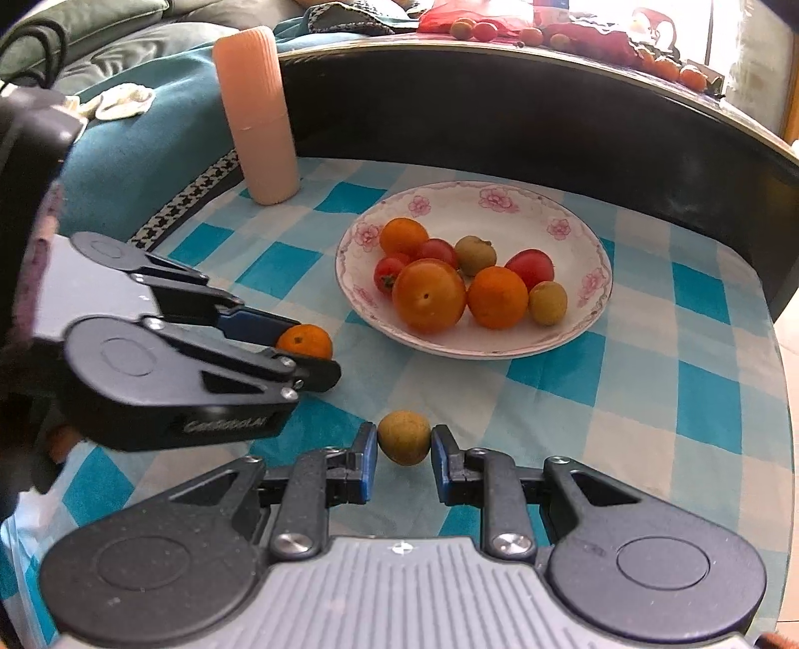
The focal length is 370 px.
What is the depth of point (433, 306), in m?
0.192
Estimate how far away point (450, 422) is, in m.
0.188
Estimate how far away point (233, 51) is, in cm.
21.2
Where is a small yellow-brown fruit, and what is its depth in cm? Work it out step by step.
Position in the image: (403, 437)
Edge pixels: (401, 465), (405, 410)
Size in the image = √((405 - 401)² + (465 - 410)²) = 55 px
Physical size ≈ 2.1 cm
Depth = focal length × physical size / size in the image = 370 × 2.1 / 55 = 14.1 cm
